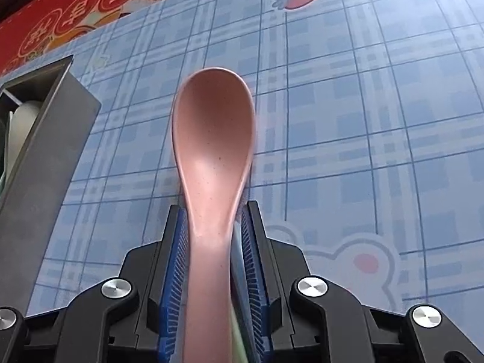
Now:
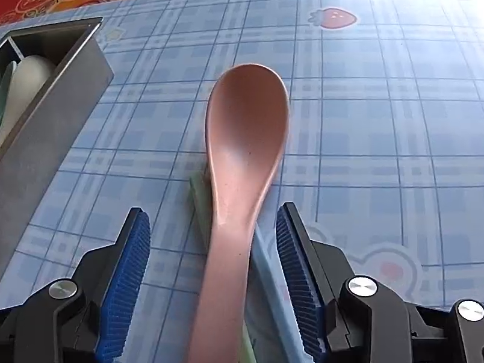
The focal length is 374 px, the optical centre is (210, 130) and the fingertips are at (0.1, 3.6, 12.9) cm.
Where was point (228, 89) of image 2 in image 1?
[191, 98]
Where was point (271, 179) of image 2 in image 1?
[244, 182]
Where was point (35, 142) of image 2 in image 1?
[34, 184]
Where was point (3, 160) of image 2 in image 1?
[4, 207]
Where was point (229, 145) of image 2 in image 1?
[198, 155]
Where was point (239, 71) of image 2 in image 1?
[199, 78]
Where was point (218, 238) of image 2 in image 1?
[197, 249]
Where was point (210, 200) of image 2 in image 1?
[186, 212]
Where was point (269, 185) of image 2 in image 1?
[242, 189]
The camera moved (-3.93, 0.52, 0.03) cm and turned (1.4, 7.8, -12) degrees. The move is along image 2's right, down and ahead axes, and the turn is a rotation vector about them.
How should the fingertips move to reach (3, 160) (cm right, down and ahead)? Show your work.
In image 1: (4, 207)
Lens distortion: too large to triangulate
Estimated depth ~ 14.9 cm
Right of the camera ~ -9.3 cm
Down from the camera ~ 1.4 cm
Offset = (right, down, depth) - fingertips = (-9.3, 1.4, 14.9) - (0.1, 3.6, 12.9) = (-9.4, -2.2, 2.0) cm
If I closed now, would that point be between the fingertips? no
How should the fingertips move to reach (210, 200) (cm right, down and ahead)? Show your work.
In image 1: (186, 212)
Lens distortion: small
Corrected for the turn = (186, 212) rotated by (-1.4, -7.8, 12) degrees = (116, 211)
Shift in x = 116 - 210 = -94 px
Pixels from centre = 116 - 210 = -94 px
Depth = (focal length * move right - pixels from centre * move ahead) / shift = (374 * (-3.93) - (-94) * 0.03) / (-94) = (-1469.82 - (-2.82)) / (-94) = -1467 / (-94) = 15.6 cm
Right of the camera = (x - centre x) * depth / focal length = (210 - 210) * 15.6 / 374 = 0.0 cm
Down from the camera = (y - centre y) * depth / focal length = (200 - 130) * 15.6 / 374 = 2.9 cm
Offset = (right, down, depth) - fingertips = (0.0, 2.9, 15.6) - (0.1, 3.6, 12.9) = (-0.1, -0.7, 2.7) cm
If I closed now, would that point be between the fingertips? no
